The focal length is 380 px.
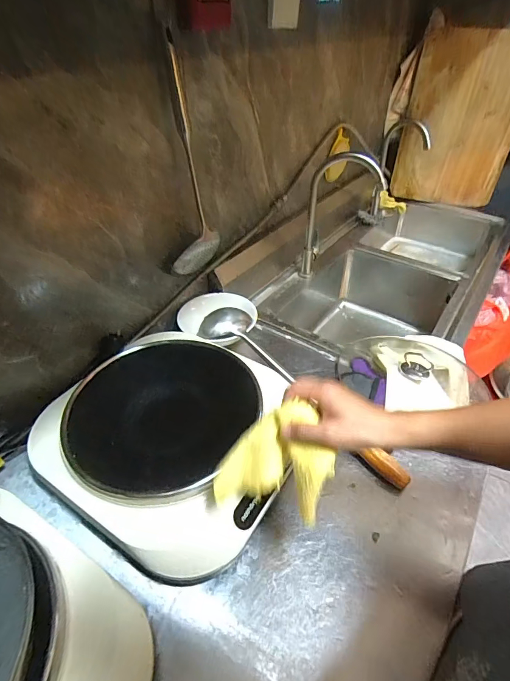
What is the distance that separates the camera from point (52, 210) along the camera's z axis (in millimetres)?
476

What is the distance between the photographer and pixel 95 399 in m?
0.541

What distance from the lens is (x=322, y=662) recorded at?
38.5 centimetres

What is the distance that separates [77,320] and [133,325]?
10.7 centimetres

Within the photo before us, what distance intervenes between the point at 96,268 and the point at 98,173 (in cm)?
13.0

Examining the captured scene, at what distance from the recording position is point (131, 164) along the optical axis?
1.792 feet

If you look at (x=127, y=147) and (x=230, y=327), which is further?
(x=230, y=327)

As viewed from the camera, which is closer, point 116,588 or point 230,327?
point 116,588

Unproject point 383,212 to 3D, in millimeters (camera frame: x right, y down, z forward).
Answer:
(407, -406, 1215)

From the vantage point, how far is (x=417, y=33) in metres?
0.995

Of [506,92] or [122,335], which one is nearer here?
[122,335]

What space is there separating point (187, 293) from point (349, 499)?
45.6cm

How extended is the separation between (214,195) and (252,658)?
67.7cm

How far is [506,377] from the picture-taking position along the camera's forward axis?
135.9 centimetres

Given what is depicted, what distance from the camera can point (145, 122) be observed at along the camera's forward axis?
53.1cm

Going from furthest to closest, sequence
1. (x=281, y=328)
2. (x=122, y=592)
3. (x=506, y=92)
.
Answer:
(x=506, y=92) → (x=281, y=328) → (x=122, y=592)

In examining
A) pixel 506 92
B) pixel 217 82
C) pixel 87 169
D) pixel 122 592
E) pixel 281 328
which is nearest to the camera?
pixel 122 592

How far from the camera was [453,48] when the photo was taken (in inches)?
39.93

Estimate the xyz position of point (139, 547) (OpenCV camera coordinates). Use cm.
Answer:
(-12.4, 22.3, 41.0)

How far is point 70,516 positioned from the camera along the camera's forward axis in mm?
494

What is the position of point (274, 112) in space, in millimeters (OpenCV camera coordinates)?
(38, -454, 762)

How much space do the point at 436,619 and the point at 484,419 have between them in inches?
13.62

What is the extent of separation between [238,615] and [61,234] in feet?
1.649
